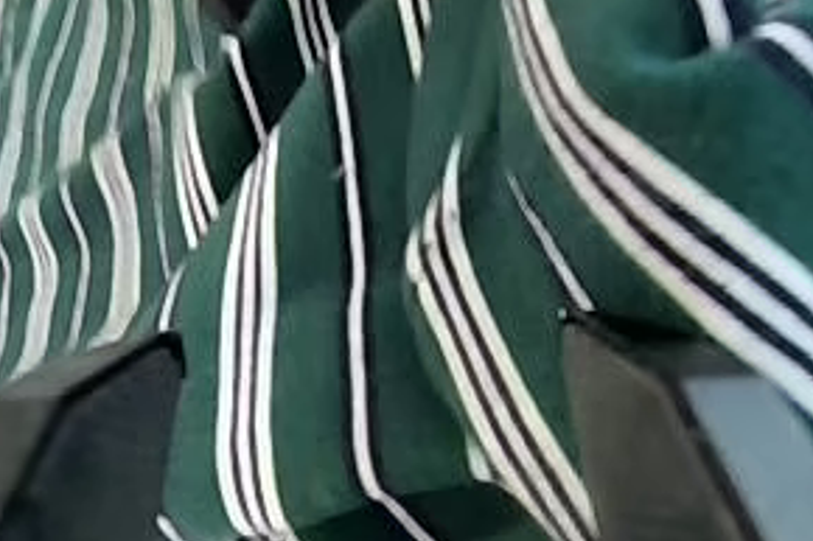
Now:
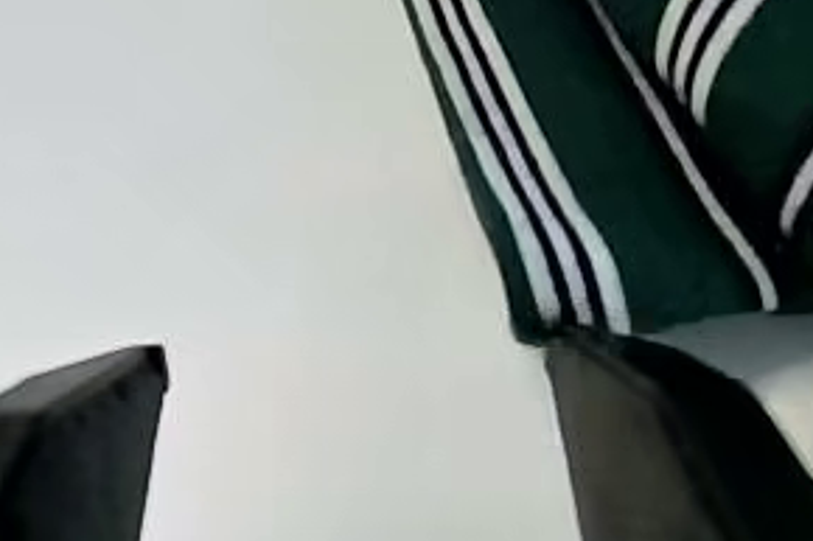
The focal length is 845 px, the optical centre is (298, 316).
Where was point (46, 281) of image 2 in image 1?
out of view
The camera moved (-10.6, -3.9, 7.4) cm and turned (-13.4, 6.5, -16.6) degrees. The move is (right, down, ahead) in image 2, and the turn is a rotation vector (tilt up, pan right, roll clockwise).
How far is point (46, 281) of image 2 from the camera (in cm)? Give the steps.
Same point in image 1: out of view, so can't triangulate
Depth by eye ≈ 20.1 cm
